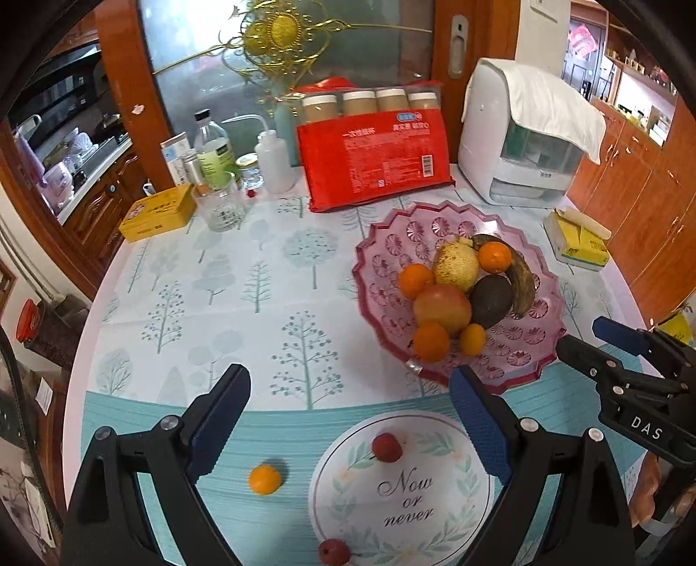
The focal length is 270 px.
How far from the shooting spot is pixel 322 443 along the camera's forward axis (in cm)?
25.7

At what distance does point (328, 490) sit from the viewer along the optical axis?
0.741 ft

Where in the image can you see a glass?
(218, 209)

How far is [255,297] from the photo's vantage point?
1.197 ft

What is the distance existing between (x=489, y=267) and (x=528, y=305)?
0.233ft

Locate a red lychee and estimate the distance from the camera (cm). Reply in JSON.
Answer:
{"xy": [387, 447], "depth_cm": 23.1}

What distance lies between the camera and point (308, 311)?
35.0cm

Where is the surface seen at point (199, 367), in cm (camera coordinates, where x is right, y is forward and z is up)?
(-19.4, 30.6, -9.5)

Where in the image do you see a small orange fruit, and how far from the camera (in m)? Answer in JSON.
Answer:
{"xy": [264, 478], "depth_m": 0.211}

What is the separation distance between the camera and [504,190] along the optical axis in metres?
0.441

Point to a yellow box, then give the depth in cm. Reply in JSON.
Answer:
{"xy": [157, 211], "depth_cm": 43.5}

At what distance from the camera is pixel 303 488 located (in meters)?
0.227

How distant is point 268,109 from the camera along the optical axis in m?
0.476

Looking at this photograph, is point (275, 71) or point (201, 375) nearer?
point (201, 375)

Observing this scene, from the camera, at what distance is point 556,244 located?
38.9 centimetres

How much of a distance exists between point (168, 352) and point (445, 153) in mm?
587

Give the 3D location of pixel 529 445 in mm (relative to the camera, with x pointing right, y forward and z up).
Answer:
(55, 57, -45)

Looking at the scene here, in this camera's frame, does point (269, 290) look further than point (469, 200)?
No

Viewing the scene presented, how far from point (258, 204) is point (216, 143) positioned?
0.163 metres

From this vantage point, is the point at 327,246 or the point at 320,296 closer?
the point at 320,296

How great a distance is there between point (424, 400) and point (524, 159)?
17.73 inches
